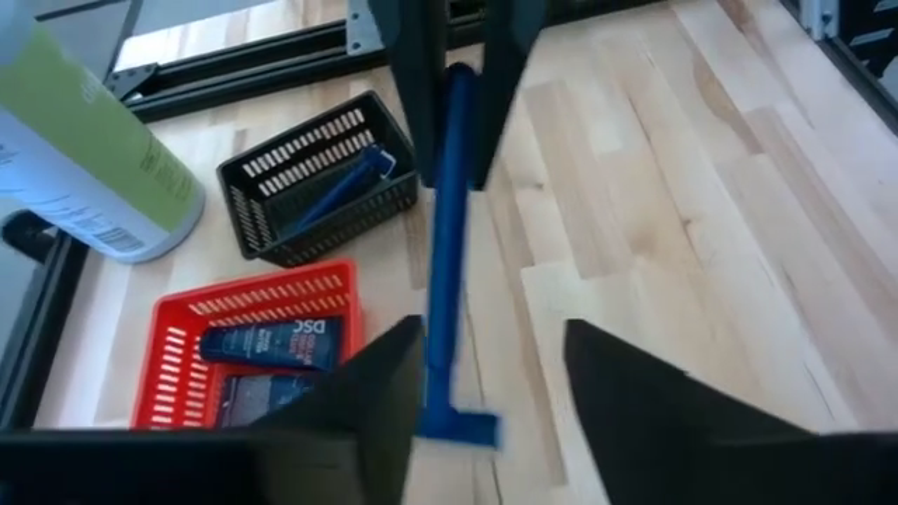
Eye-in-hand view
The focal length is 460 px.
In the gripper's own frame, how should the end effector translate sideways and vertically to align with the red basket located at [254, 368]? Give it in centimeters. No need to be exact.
It's 16 cm left and 14 cm down.
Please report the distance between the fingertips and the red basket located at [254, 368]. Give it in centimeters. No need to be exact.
30 cm away.
